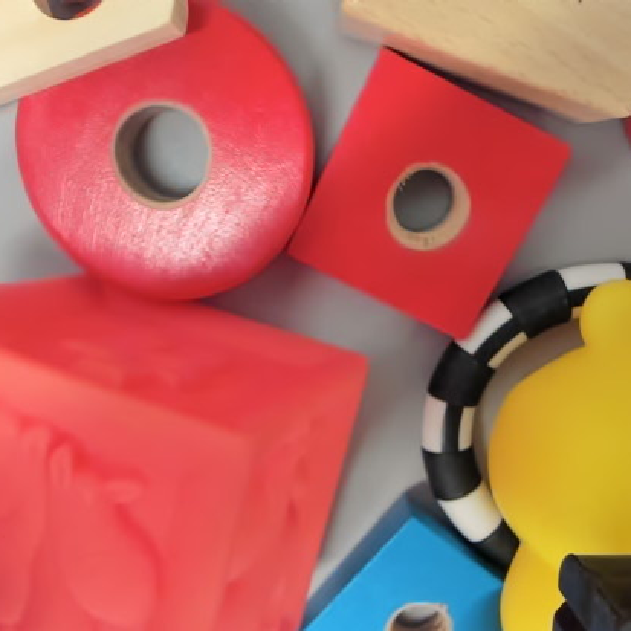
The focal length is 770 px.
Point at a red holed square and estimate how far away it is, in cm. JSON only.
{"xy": [417, 129], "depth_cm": 12.5}
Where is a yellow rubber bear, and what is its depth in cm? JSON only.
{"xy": [621, 442], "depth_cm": 11.3}
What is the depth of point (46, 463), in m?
0.091
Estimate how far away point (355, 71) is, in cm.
13.2
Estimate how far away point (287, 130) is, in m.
0.120
